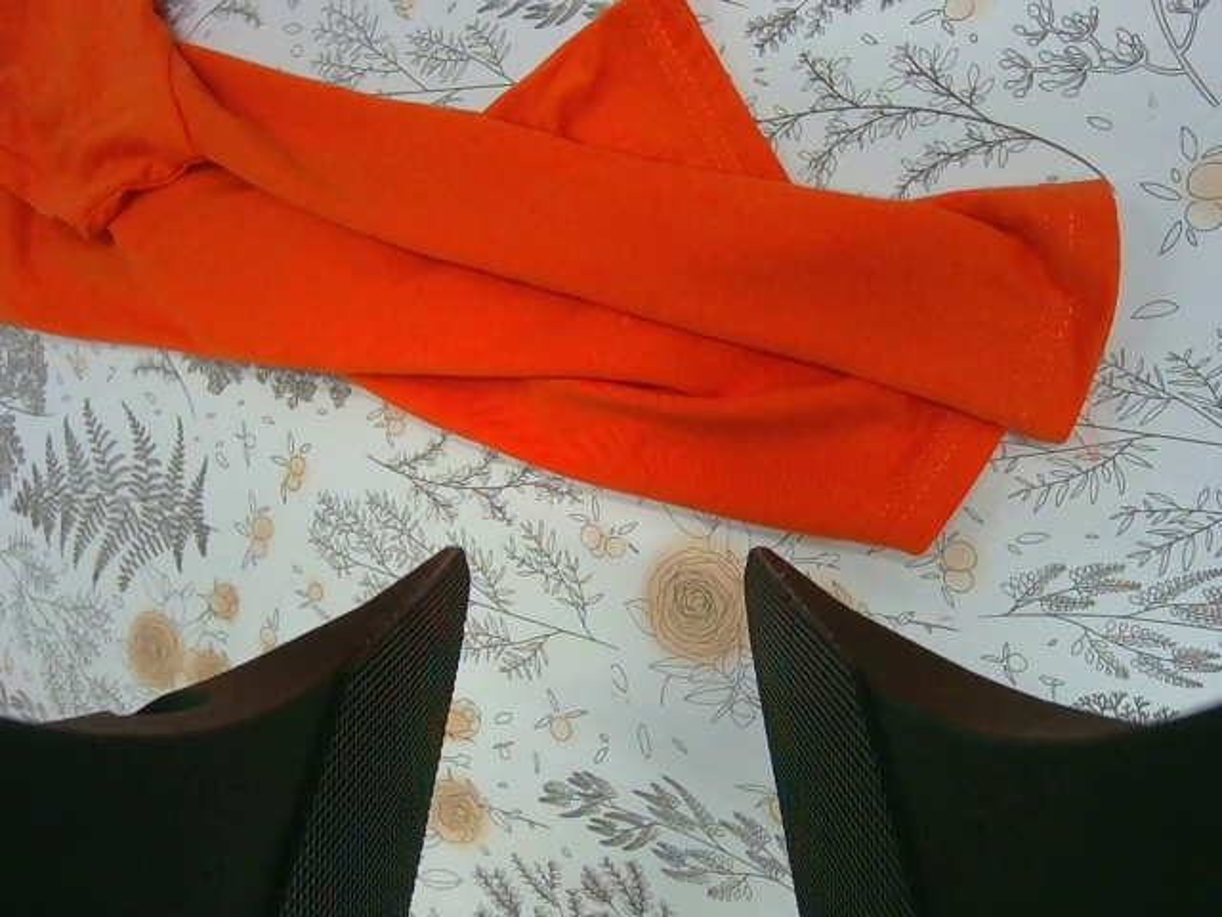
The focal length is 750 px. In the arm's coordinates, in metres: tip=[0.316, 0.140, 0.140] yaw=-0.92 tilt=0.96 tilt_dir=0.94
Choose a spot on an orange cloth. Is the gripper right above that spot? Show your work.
Orange cloth: pixel (583, 276)
Where the gripper would land: (745, 532)
Gap right in the image ≈ -0.051 m
Gap up in the image ≈ 0.090 m
Image right, in the arm's axes = (cos(yaw), sin(yaw)) = (cos(-0.92), sin(-0.92)) = (0.606, -0.796)
Image up, in the arm's axes = (-sin(yaw), cos(yaw)) = (0.796, 0.606)
Move = gap right · image right + gap up · image up = -0.051 · (0.606, -0.796) + 0.090 · (0.796, 0.606) = (0.041, 0.095) m
Target = tip + move = (0.316, 0.140) + (0.041, 0.095) = (0.357, 0.235) m
Length of the move = √(0.041² + 0.095²) = 0.103 m
Lined up (within 0.02 m)? 0.103 ≥ 0.02, so no
